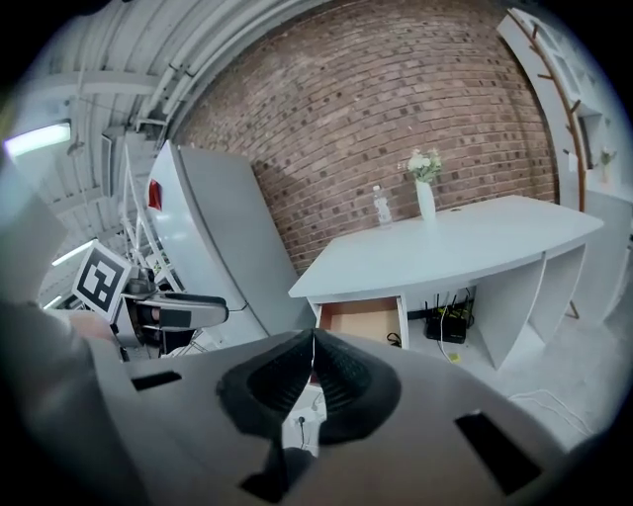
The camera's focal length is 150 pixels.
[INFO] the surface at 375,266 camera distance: 436 mm
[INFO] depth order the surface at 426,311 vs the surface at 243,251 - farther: The surface at 426,311
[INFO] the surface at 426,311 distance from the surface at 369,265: 829 mm
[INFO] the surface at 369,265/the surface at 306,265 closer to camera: The surface at 369,265
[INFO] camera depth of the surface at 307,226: 1008 mm
